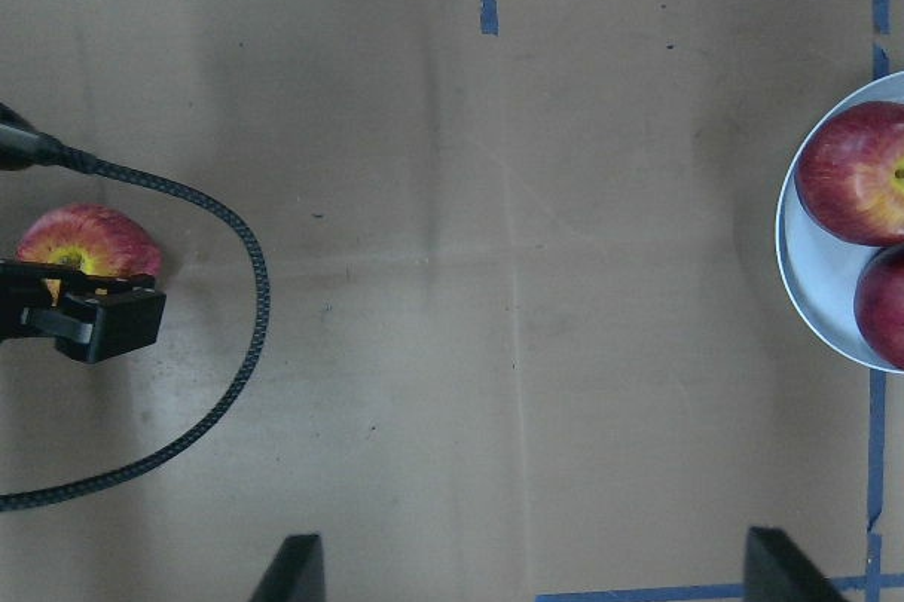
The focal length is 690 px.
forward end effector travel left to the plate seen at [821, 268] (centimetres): 27.2
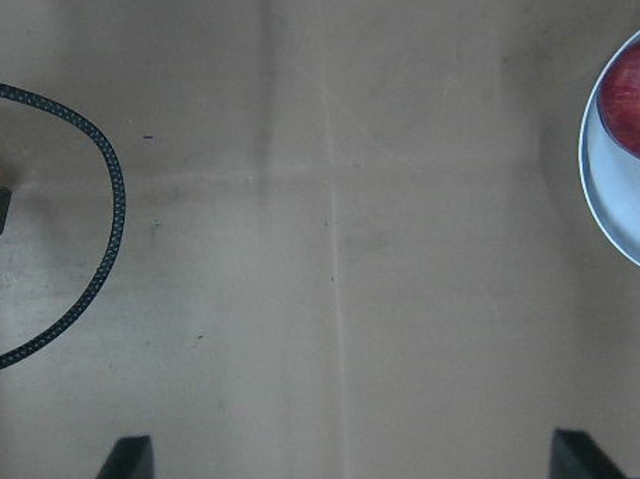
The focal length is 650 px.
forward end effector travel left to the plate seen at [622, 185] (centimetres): 27.2
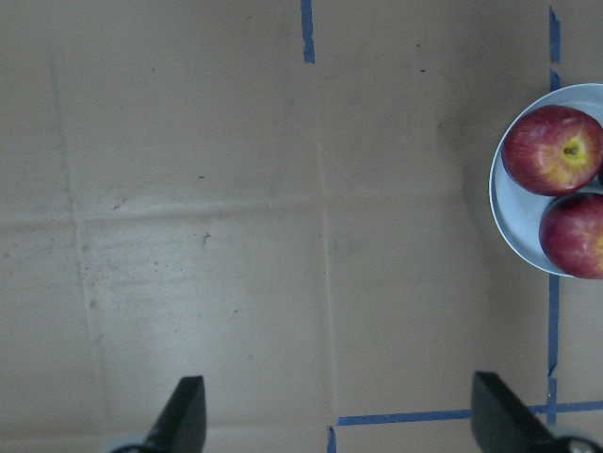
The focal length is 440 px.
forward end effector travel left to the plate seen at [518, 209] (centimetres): 27.5
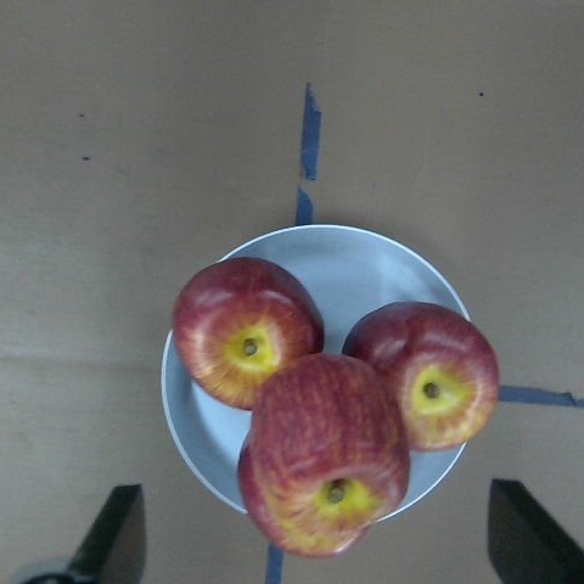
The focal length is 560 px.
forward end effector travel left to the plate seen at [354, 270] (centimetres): 17.2
